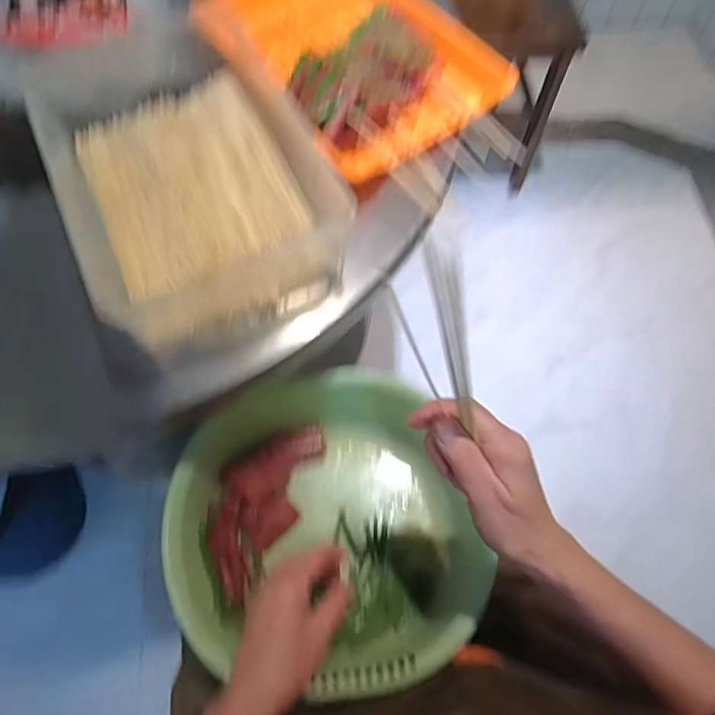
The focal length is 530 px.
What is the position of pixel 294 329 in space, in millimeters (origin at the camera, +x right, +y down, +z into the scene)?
(-53, -24, 446)

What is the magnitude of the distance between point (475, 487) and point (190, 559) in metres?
0.272

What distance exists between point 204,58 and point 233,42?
0.052 meters

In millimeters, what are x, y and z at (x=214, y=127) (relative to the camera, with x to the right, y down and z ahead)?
(-137, -221, 505)

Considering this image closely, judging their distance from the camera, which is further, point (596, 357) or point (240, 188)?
point (596, 357)

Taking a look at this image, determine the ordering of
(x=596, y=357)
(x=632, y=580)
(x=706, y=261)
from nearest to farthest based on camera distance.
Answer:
(x=632, y=580), (x=596, y=357), (x=706, y=261)

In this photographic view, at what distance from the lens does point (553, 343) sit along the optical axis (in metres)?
1.188

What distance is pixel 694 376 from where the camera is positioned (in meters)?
1.171

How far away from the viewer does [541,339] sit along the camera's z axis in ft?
3.924

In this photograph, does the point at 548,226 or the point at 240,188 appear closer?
the point at 240,188

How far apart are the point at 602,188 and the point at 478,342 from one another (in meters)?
0.599

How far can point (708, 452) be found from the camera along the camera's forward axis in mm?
1108

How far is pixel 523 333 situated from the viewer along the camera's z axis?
1.209 meters

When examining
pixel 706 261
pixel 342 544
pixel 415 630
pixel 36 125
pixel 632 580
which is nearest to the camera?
pixel 36 125

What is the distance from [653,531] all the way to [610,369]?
1.107ft

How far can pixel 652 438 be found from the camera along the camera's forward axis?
1.093m

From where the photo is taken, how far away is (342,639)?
0.499 m

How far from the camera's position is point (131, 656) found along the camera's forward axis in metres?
1.131

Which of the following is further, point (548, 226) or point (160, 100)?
point (548, 226)

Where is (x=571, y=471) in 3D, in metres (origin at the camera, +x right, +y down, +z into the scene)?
(0.460, 0.246, 1.129)

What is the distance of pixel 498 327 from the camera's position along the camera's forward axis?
1221 mm

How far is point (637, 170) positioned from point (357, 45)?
1213 mm

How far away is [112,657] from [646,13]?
7.412 feet
